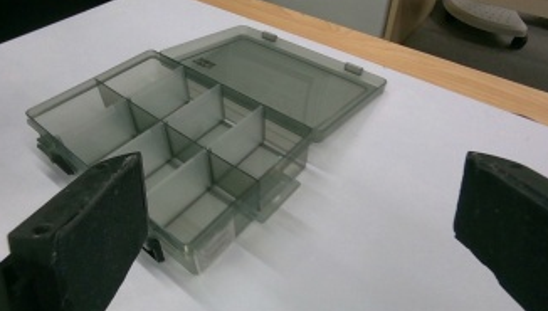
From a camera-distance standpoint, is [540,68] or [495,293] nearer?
[495,293]

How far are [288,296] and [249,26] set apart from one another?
0.358m

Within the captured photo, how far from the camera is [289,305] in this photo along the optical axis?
224 millimetres

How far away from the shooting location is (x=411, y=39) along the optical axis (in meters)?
1.629

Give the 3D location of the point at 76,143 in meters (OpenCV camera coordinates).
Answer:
(-0.154, -0.009, 0.282)

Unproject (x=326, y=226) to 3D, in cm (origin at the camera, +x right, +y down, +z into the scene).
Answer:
(3.8, 5.0, 26.4)

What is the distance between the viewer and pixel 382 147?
321 mm

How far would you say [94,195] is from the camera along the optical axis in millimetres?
70

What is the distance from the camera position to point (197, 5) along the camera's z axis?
1.699ft

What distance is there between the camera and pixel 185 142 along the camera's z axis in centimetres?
27.3

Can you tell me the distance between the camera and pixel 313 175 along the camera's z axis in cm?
29.7

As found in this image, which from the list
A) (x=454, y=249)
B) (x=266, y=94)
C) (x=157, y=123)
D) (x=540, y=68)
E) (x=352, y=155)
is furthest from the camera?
(x=540, y=68)

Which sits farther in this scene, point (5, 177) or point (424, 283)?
point (5, 177)

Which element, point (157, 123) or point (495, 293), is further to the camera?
point (157, 123)

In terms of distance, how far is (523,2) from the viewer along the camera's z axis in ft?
3.648

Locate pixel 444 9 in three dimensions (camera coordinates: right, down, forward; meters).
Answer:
(0.867, -0.744, 1.838)

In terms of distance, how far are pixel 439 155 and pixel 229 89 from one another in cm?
18.9

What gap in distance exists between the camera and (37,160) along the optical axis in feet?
1.007

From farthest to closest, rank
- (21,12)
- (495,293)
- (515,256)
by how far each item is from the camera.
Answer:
(21,12) → (495,293) → (515,256)

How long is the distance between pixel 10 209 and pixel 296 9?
1.507 m

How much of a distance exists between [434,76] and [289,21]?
21.9 centimetres

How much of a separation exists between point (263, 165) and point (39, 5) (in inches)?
32.43

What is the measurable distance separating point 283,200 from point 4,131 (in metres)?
0.277
